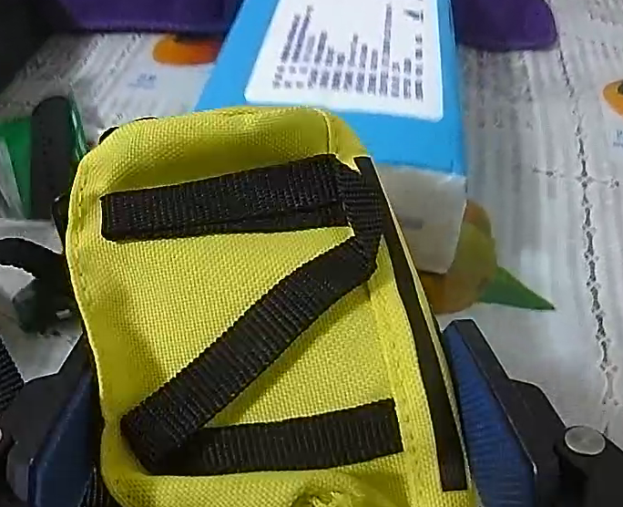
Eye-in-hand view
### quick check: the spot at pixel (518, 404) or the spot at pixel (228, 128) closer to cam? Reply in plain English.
The closer one is the spot at pixel (518, 404).

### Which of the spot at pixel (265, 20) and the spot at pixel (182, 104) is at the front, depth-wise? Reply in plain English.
The closer one is the spot at pixel (265, 20).

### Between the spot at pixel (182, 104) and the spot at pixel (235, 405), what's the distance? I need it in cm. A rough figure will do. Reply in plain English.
roughly 20 cm

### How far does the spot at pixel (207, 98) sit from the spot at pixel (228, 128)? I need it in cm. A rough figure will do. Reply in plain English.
Roughly 7 cm.

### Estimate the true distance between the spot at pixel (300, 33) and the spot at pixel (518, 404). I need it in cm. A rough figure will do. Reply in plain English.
approx 16 cm

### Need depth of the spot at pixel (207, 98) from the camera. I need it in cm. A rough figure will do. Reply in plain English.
About 18 cm.

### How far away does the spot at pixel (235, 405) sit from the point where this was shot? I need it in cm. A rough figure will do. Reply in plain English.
It's 10 cm away.

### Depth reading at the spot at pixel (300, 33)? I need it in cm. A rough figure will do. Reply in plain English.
Roughly 19 cm.

